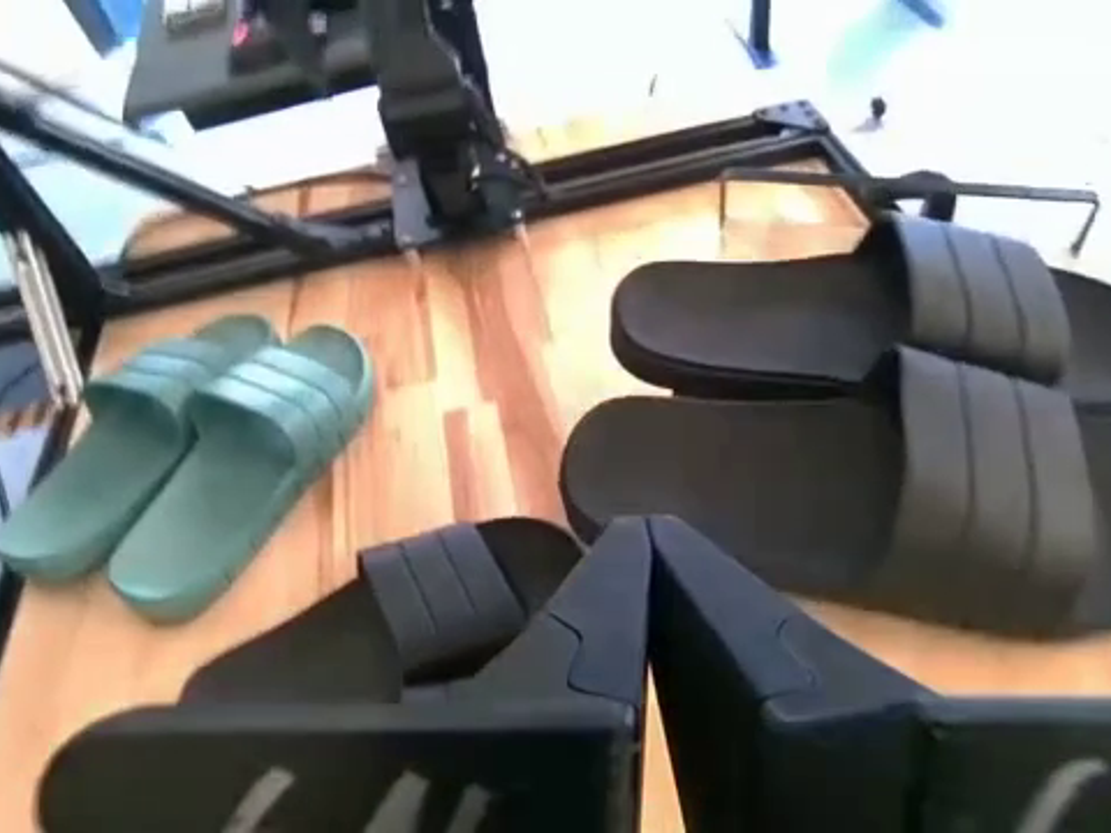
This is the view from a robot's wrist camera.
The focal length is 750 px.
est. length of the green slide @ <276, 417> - 10 inches
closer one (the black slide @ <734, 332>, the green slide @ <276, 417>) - The black slide
